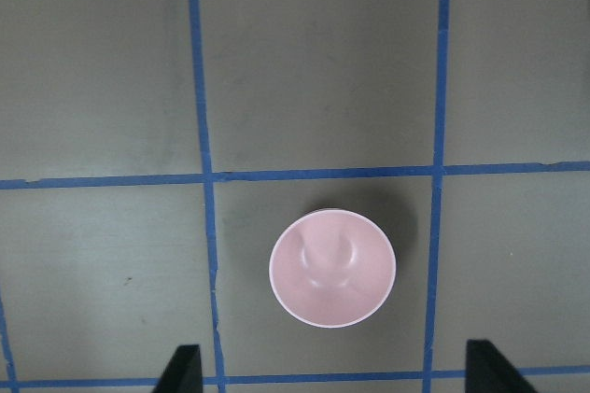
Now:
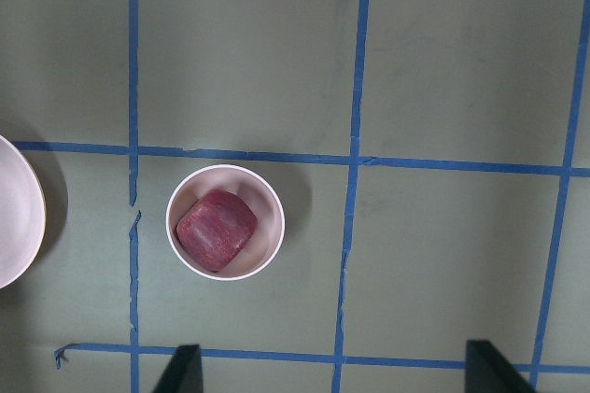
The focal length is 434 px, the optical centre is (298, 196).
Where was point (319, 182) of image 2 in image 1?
[175, 203]
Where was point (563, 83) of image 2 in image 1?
[424, 76]
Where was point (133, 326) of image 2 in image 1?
[8, 362]
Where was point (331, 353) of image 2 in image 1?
[213, 374]
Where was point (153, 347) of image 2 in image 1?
[32, 381]
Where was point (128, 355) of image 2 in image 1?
[8, 390]
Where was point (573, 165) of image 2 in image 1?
[445, 163]
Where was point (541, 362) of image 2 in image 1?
[434, 368]
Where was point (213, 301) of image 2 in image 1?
[84, 332]
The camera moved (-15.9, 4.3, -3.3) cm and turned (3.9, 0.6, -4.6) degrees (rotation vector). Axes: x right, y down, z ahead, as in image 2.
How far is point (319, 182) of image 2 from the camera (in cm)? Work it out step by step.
Same point in image 1: (175, 203)
Lens distortion: small
With the camera's turn undone = (175, 203) rotated by (-3.9, -0.6, 4.6) degrees = (168, 223)
Shift in x = 168 − 319 = -151 px
Pixels from centre = 168 − 298 = -130 px
Depth = (focal length × move right − pixels from centre × move ahead) / shift = (434 × (-15.9) − (-130) × (-3.3)) / (-151) = (-6900.6 − 429) / (-151) = -7329.6 / (-151) = 48.5 cm
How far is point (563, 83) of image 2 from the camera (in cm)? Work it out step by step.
Same point in image 1: (424, 76)
Lens distortion: small
With the camera's turn undone = (424, 76) rotated by (-3.9, -0.6, 4.6) degrees = (425, 118)
Shift in x = 425 − 563 = -138 px
Pixels from centre = 425 − 298 = 127 px
Depth = (focal length × move right − pixels from centre × move ahead) / shift = (434 × (-15.9) − 127 × (-3.3)) / (-138) = (-6900.6 − (-419.1)) / (-138) = -6481.5 / (-138) = 47.0 cm
